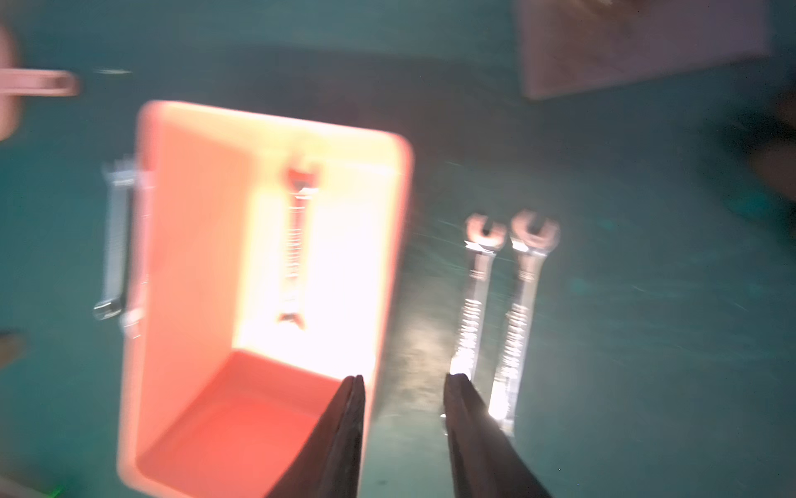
Question: Determine whether the salmon-pink storage box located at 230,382 is within 100 millimeters of the end-effector fingertips. Write 1 for yes and 0 for no.
Answer: 0

Question: Please say whether the slanted wrench located at 532,246 lies to the right of the robot's hand. Write 1 for yes and 0 for no.
Answer: 1

Question: Along the direction of approach, how far does the slanted wrench located at 532,246 lie ahead of the tips? Use a full sentence.
Answer: The slanted wrench located at 532,246 lies ahead of the gripper tips, along the gripper axis, by 123 millimeters.

